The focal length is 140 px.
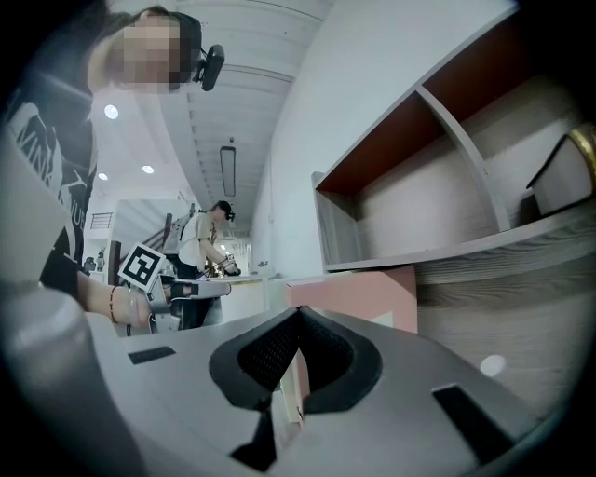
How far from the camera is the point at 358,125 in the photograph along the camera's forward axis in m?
0.362

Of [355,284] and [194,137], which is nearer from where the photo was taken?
[355,284]

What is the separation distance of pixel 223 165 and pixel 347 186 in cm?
195.5

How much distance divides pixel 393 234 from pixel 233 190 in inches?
100.59

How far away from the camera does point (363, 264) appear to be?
21.5 cm

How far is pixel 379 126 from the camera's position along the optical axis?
17.2cm

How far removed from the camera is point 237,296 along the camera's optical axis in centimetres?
78.5

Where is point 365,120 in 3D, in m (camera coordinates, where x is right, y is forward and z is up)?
(0.206, 0.333, 0.363)

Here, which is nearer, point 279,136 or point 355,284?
point 355,284

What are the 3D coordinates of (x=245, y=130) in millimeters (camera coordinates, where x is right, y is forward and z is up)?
(-713, 1558, 1452)

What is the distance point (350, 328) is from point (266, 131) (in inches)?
88.24

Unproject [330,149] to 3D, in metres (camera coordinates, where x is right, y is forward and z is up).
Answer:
(0.130, 0.513, 0.365)

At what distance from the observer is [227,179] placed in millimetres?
1968

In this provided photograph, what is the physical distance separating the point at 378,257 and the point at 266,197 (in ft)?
5.531

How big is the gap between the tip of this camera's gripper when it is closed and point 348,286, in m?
0.106

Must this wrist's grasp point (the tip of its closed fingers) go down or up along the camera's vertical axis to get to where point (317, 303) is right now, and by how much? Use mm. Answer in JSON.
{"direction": "down", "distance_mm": 27}

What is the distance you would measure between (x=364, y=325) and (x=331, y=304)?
0.100 metres

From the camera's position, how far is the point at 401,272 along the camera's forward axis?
0.690 feet

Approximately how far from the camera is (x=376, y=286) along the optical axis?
0.629 ft

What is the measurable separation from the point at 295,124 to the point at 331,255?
3.398ft

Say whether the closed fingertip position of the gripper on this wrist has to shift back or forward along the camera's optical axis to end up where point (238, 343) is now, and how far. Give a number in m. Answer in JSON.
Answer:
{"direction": "back", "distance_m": 0.049}

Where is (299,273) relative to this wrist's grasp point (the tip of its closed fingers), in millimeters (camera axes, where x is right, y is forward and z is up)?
(13, 707, -152)

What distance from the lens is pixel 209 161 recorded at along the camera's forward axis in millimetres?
1912

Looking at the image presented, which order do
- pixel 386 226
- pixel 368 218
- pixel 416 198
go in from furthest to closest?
1. pixel 368 218
2. pixel 386 226
3. pixel 416 198

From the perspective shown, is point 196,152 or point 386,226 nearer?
point 386,226

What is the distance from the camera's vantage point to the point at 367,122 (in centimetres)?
32.8

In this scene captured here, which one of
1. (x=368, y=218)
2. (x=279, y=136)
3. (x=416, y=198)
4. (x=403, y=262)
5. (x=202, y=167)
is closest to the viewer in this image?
(x=403, y=262)
